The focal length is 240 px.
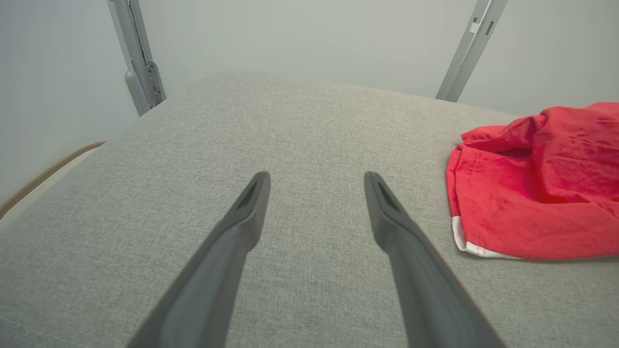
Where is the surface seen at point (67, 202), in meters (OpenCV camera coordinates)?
(-0.218, 0.033, 0.203)

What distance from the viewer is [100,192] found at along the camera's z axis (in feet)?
0.69

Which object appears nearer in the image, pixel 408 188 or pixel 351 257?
pixel 351 257

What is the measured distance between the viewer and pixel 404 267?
0.07 m

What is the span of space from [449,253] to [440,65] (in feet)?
2.28

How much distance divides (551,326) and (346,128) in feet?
0.87

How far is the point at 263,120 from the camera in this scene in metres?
0.32

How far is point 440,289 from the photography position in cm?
5.7

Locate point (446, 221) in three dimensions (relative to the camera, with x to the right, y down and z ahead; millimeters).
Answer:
(128, 52, 217)

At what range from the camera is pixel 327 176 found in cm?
24.4

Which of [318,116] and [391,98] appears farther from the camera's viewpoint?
[391,98]

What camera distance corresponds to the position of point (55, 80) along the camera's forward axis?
0.47 metres

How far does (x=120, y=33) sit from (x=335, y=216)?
2.619ft

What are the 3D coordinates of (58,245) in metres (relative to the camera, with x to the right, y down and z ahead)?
(-0.196, 0.063, 0.173)

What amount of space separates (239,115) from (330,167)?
0.505ft

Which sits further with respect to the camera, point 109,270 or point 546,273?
point 546,273

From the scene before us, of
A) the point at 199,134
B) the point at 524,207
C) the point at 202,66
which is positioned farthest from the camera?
the point at 202,66

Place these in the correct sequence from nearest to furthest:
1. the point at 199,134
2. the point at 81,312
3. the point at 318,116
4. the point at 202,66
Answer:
the point at 81,312 → the point at 199,134 → the point at 318,116 → the point at 202,66

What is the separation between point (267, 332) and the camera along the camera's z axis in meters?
0.15

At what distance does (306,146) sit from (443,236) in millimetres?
165

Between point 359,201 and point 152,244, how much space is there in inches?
7.01

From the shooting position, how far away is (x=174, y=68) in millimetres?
812

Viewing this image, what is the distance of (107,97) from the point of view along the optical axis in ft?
2.01
